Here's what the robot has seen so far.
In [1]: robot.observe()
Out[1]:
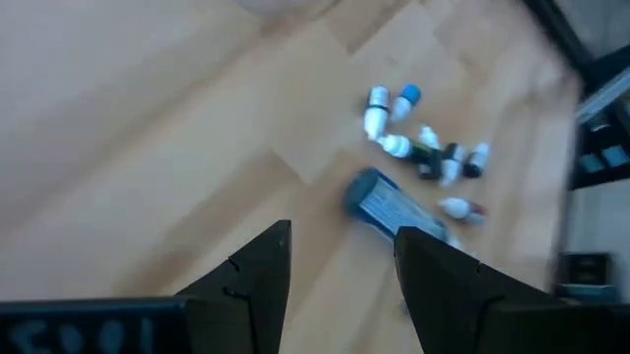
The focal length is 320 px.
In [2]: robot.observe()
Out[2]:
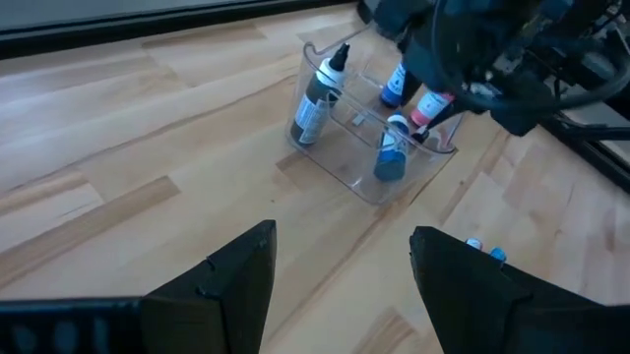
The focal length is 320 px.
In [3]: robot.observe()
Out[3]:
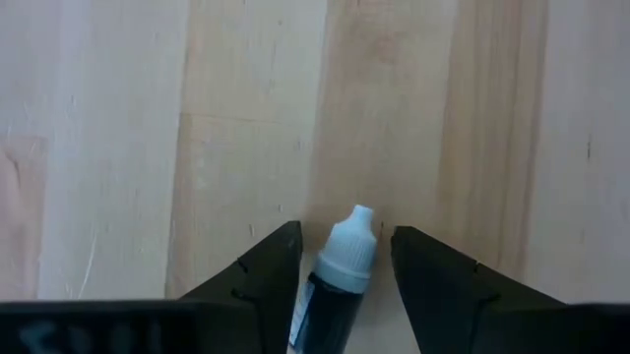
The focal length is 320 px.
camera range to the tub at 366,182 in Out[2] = 14 inches
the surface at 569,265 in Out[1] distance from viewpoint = 16 inches
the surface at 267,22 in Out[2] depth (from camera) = 19 inches
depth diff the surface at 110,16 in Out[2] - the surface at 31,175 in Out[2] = 5 inches
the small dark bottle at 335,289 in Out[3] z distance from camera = 4 inches
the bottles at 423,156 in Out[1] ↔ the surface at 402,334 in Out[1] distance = 6 inches
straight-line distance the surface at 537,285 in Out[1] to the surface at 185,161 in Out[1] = 16 inches
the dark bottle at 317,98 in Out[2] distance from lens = 12 inches
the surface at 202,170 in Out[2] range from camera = 12 inches
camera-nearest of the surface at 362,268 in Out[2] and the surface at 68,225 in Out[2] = the surface at 68,225 in Out[2]
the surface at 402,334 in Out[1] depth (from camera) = 9 inches
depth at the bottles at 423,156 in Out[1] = 11 inches
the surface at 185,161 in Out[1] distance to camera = 7 inches
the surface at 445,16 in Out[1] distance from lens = 17 inches
